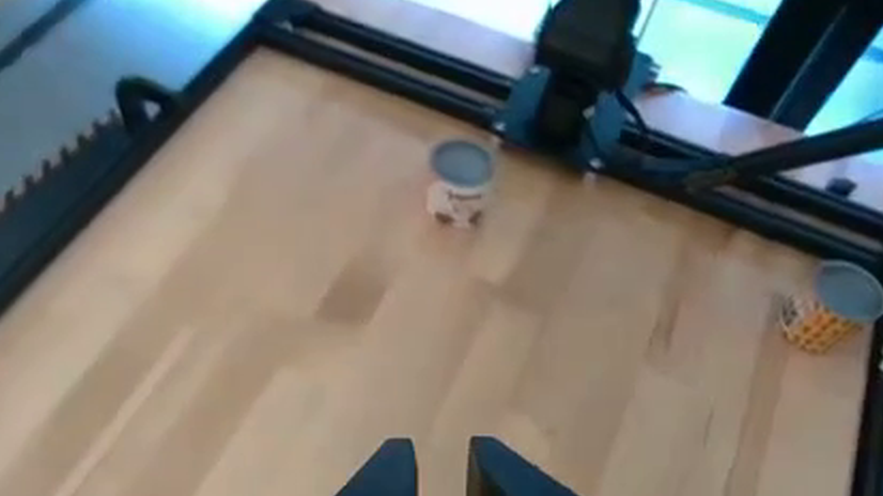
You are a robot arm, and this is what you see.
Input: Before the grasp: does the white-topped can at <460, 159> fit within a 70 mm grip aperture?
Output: Yes.
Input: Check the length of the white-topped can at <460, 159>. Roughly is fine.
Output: Around 0.08 m.
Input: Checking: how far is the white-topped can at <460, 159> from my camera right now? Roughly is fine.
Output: Around 0.66 m.
